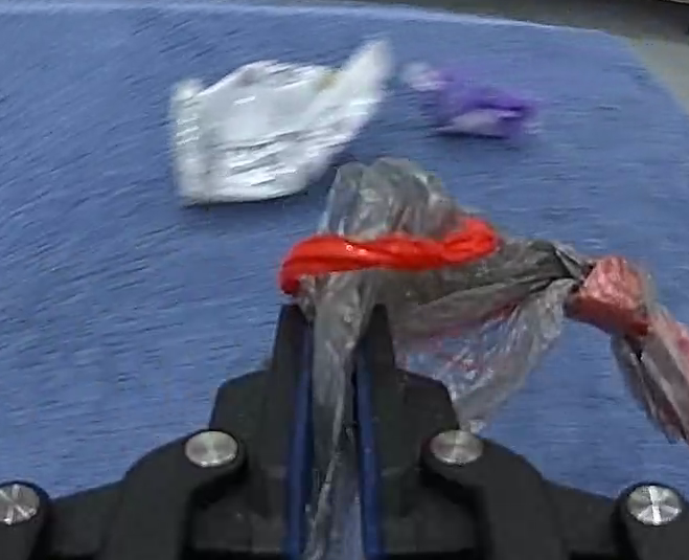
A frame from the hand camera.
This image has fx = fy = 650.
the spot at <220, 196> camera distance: 11.7 inches
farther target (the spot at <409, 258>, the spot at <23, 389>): the spot at <23, 389>
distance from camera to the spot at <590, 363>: 10.9 inches
